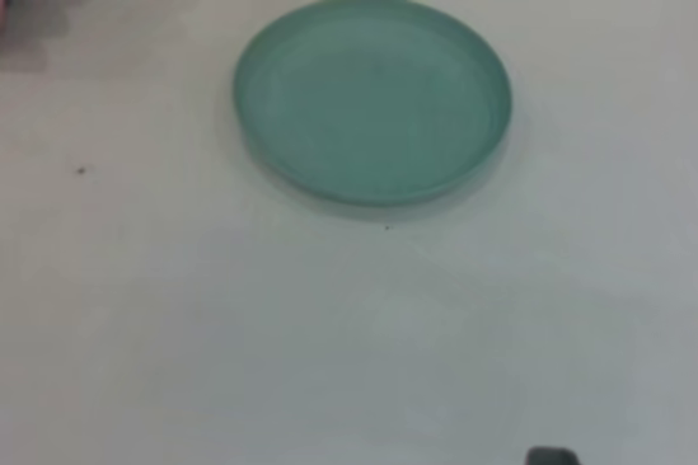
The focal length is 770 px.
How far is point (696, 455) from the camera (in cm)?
46.0
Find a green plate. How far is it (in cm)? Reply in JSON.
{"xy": [374, 102], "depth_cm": 58.7}
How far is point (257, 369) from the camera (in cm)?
47.2
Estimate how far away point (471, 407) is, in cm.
46.8
